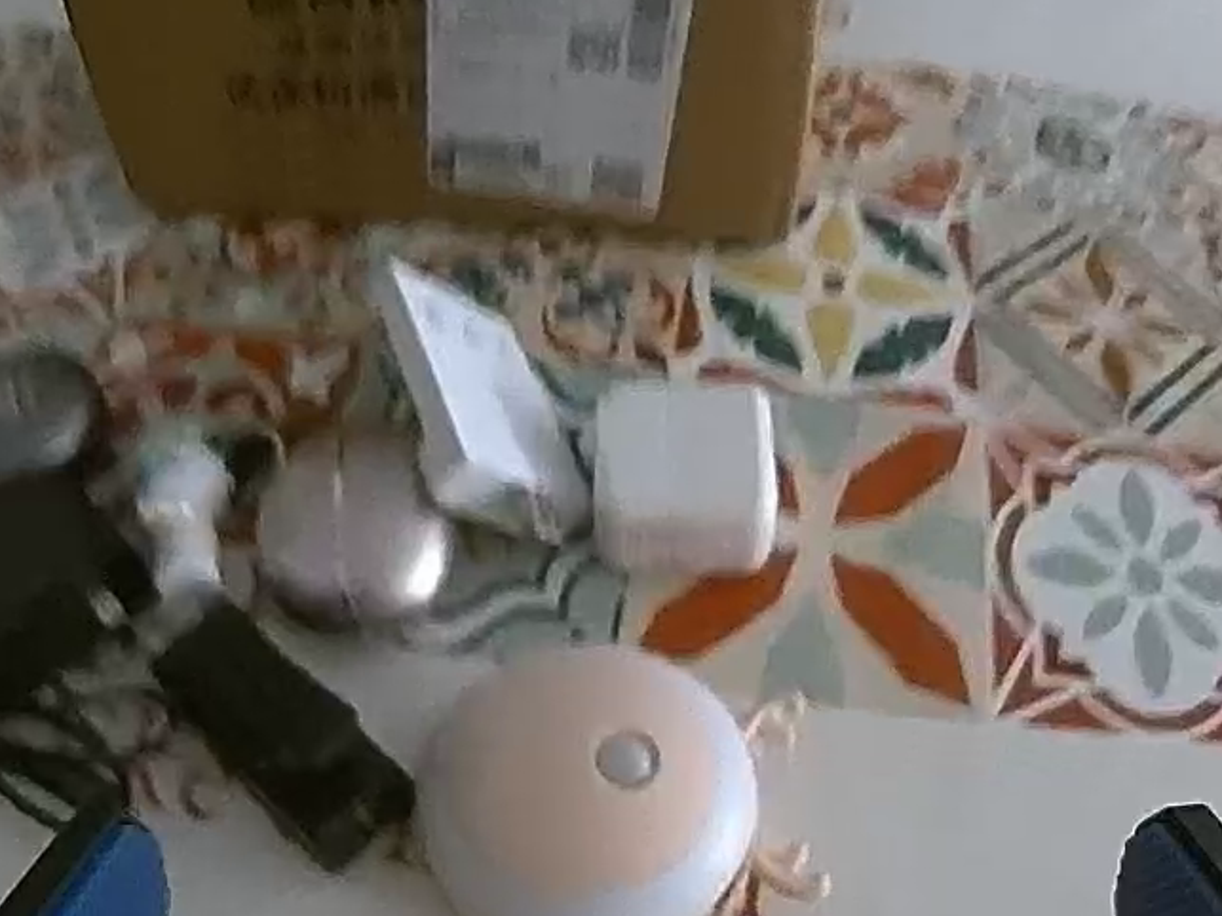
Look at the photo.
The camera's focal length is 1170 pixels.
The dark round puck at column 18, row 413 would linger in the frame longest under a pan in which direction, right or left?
left
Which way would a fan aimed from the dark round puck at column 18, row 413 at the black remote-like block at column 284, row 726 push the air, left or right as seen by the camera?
right
